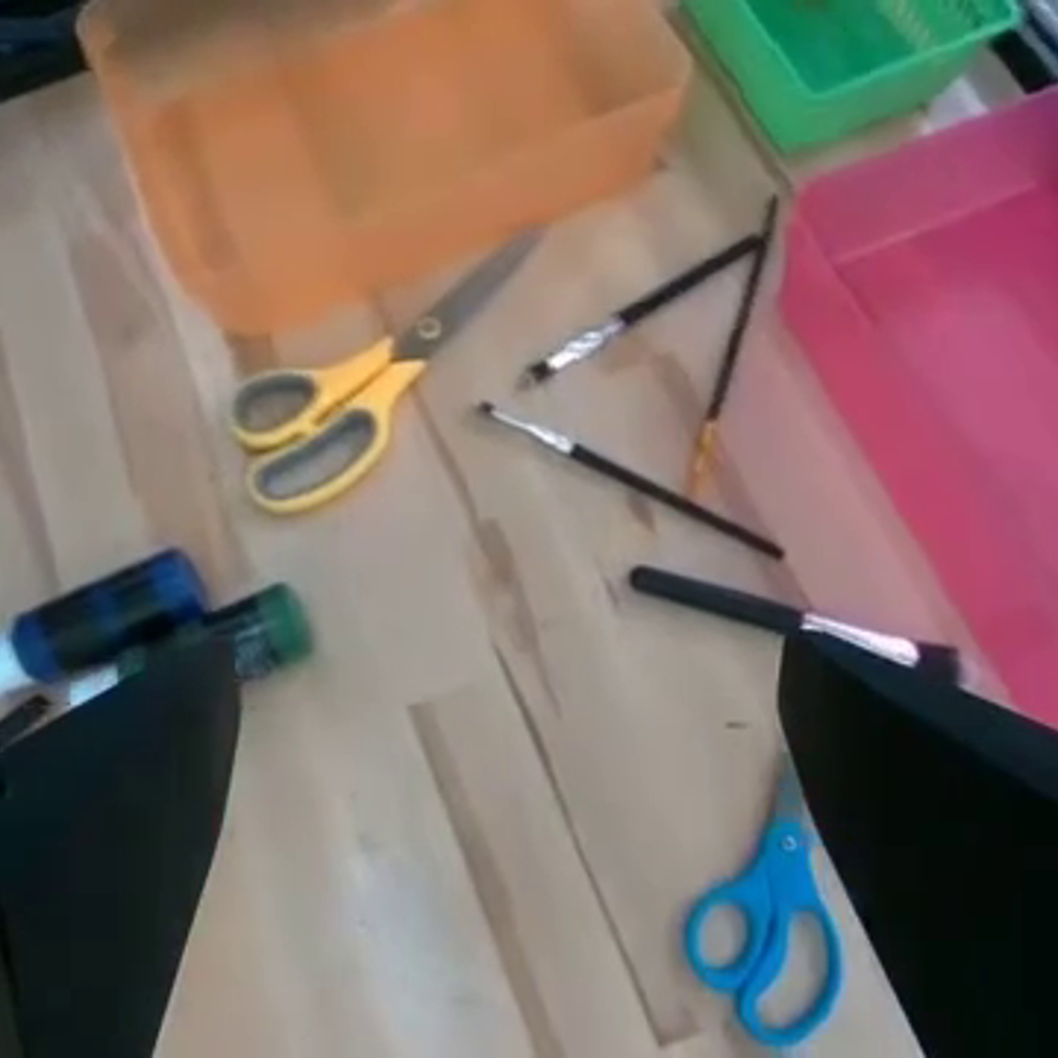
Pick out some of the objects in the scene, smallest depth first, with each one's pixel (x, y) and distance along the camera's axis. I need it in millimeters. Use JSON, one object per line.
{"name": "blue scissors", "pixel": [780, 883], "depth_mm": 367}
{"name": "yellow scissors", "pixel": [318, 433], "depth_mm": 449}
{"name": "black paintbrush", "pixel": [580, 348], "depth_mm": 456}
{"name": "green plastic basket", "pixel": [809, 72], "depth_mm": 502}
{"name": "orange plastic bin", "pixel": [295, 174], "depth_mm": 511}

